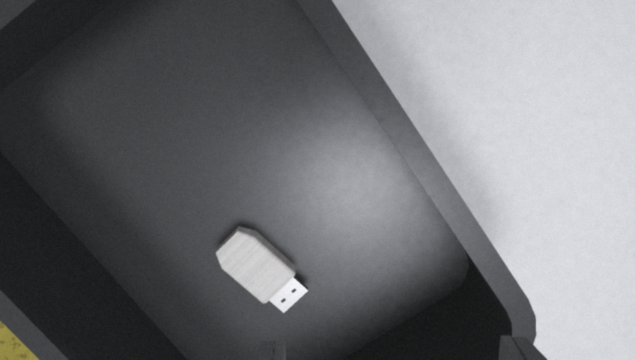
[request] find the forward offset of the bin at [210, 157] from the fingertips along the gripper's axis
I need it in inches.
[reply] 4.5 inches.
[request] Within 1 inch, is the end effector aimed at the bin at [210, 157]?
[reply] No.
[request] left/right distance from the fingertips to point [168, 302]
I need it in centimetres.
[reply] 7.7 centimetres left.
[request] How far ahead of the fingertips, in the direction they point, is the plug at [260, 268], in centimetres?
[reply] 10.4 centimetres.
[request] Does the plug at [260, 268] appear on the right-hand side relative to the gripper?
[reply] No.
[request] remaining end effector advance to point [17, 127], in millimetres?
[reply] 112 millimetres.
